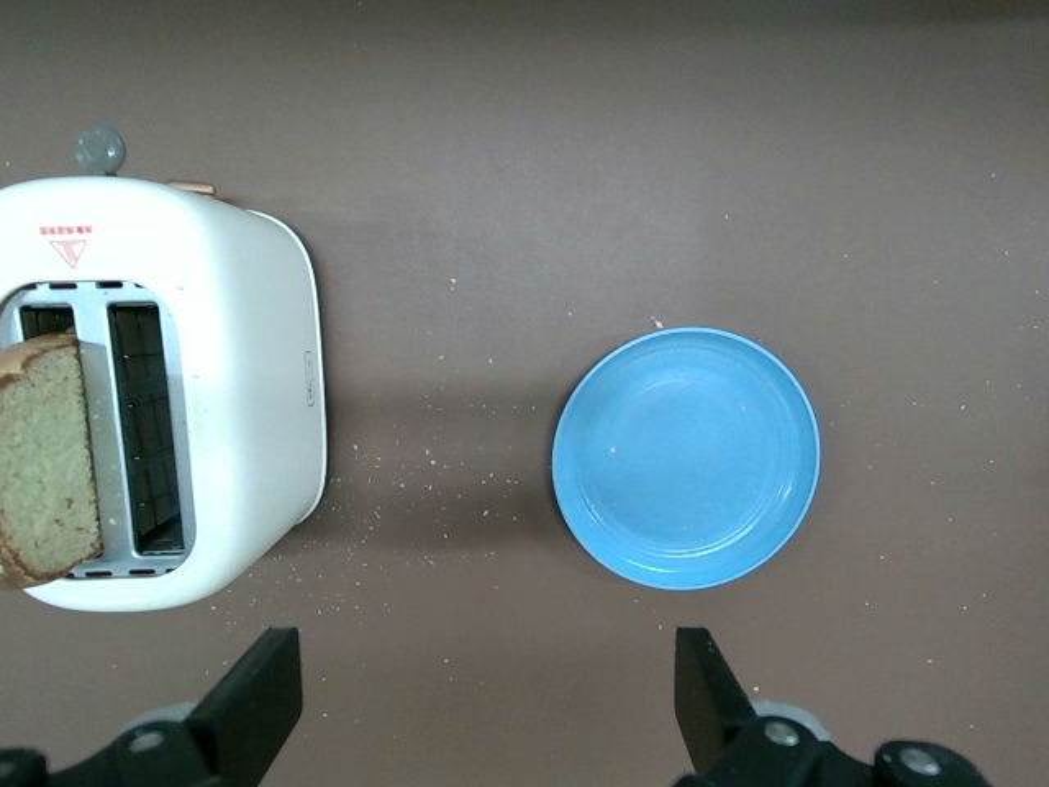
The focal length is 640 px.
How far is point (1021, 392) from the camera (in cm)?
49.5
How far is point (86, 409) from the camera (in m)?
0.315
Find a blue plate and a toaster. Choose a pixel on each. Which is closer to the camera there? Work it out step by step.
Blue plate: at (685, 441), depth ~ 48.3 cm
Toaster: at (184, 291), depth ~ 30.3 cm
Comparison: 30.3 < 48.3
Closer: toaster
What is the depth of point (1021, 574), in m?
0.518
